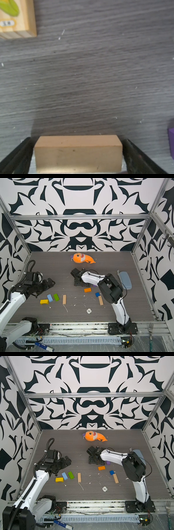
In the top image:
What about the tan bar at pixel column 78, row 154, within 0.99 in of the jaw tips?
Yes
